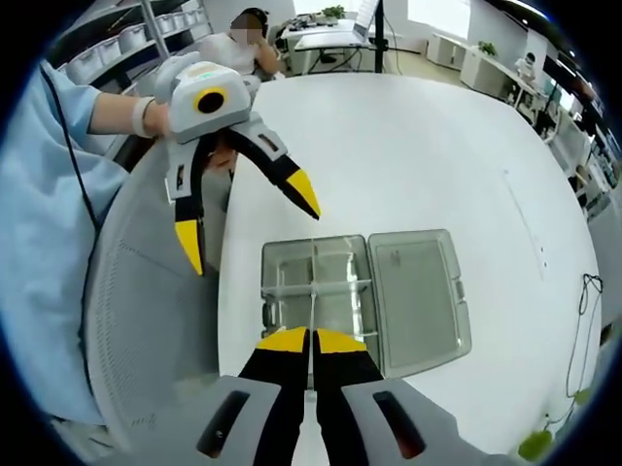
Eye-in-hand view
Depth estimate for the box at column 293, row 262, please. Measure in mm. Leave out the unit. 264
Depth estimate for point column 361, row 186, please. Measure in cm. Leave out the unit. 30.6
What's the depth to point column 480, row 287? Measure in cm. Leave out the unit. 21.5
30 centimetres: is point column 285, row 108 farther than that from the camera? yes
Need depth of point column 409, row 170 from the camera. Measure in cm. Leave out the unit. 31.3
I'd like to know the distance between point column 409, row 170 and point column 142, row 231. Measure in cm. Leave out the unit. 42.2
